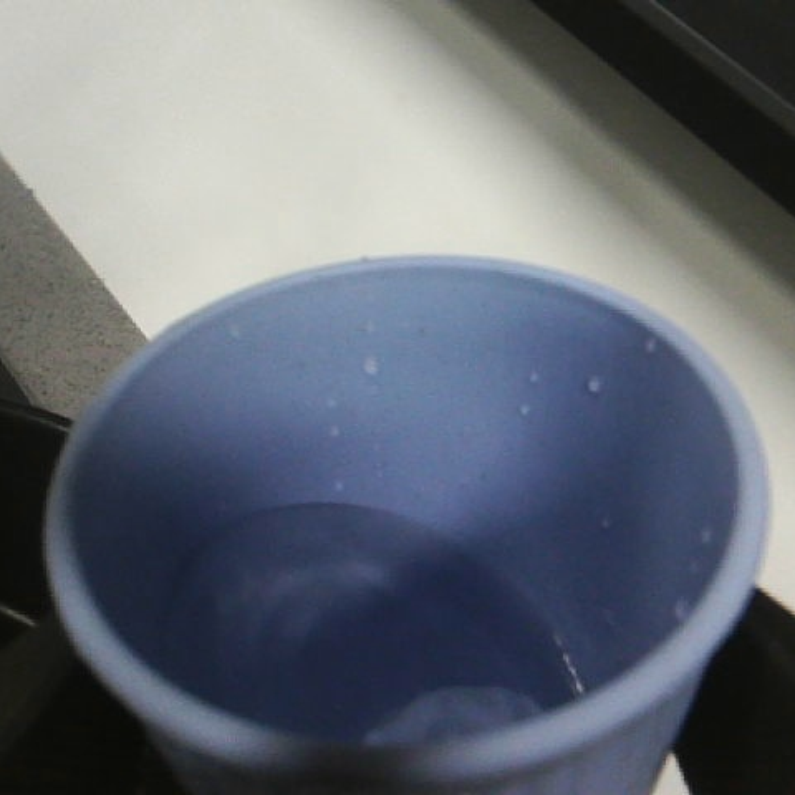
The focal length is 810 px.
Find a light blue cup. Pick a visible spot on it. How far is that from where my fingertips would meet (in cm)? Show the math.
Where the fingertips would meet: pixel (421, 600), depth ≈ 11.7 cm
Light blue cup: pixel (413, 414), depth ≈ 13.3 cm
Forward = object depth − fingertip depth = 13.3 − 11.7 = 1.6 cm
Right of the fingertips ≈ -0.1 cm
Down from the fingertips ≈ -2.6 cm
Distance = √(forward² + right² + down²) = √(1.6² + (-0.1)² + (-2.6)²) = 3.1 cm
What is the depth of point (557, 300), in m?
0.120
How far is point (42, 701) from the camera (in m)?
0.073
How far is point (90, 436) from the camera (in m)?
0.095
